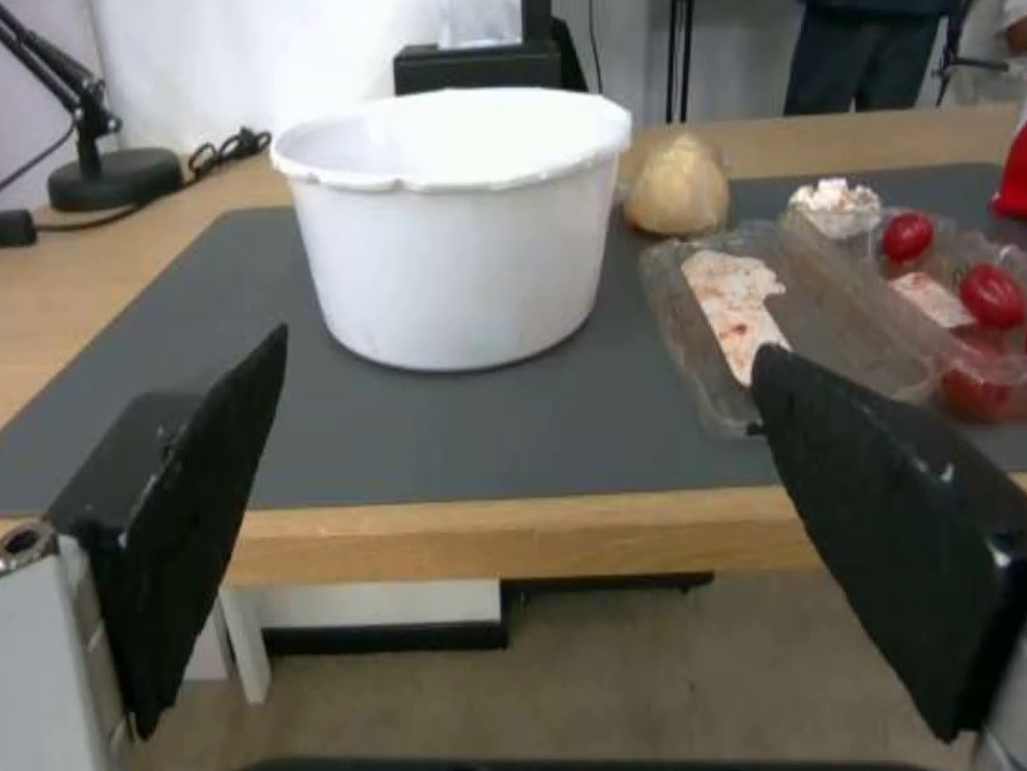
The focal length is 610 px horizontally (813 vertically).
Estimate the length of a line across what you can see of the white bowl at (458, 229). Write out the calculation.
True span ≈ 17.7 cm
Edges: (302, 236), (606, 224)
Apparent span = √((606 - 302)² + (236 - 224)²) = 304 px
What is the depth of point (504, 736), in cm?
104.7
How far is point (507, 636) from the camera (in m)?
1.20
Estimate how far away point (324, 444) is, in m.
0.31
